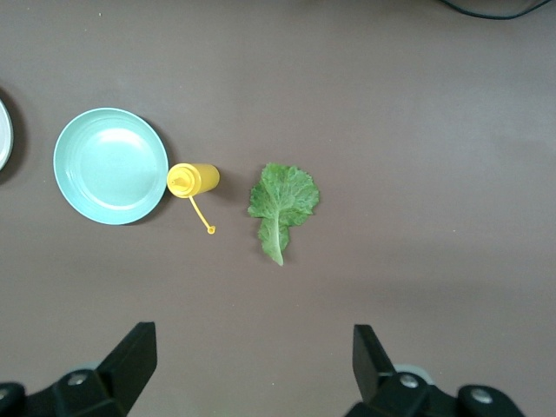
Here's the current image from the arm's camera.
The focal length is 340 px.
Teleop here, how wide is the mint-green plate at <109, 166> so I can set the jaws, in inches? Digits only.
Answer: 7.8
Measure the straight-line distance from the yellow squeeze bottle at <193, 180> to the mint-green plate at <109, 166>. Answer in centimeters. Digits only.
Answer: 23.6
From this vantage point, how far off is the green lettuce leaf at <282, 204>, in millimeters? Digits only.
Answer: 581
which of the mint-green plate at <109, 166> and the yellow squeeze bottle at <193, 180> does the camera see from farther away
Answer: mint-green plate
